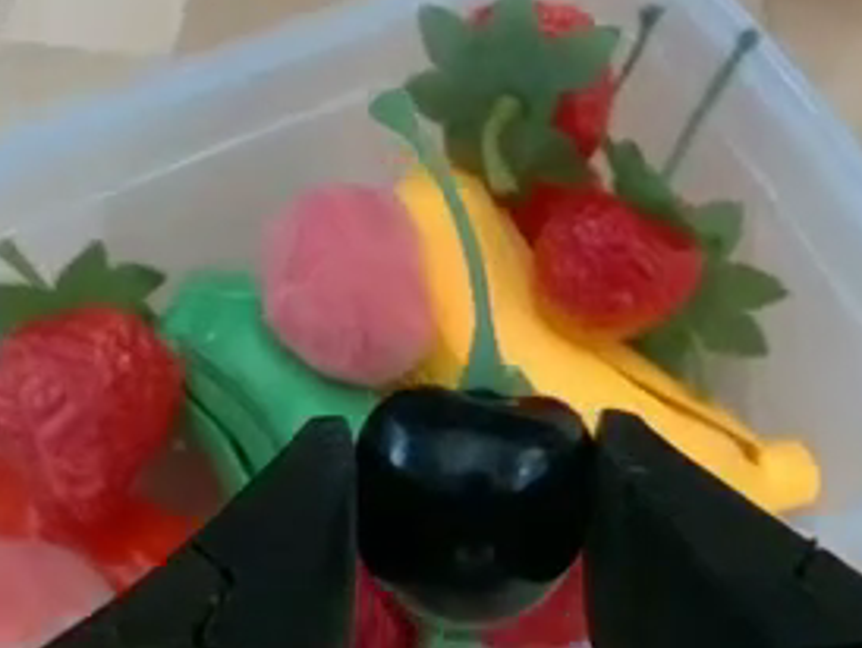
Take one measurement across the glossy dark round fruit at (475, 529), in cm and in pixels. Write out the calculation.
Real span ≈ 2.2 cm
Opposite edges: (475, 394), (475, 627)
Apparent span = 627 - 394 = 233 px
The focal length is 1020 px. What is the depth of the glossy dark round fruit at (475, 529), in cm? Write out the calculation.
Distance from the camera = focal length · real span / apparent span = 1020 · 2.2 / 233 = 9.6 cm
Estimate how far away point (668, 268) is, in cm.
16.5
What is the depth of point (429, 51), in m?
0.183
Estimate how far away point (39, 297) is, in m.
0.170
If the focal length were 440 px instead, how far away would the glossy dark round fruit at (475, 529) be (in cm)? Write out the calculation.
Distance from the camera = focal length · real span / apparent span = 440 · 2.2 / 233 = 4.2 cm
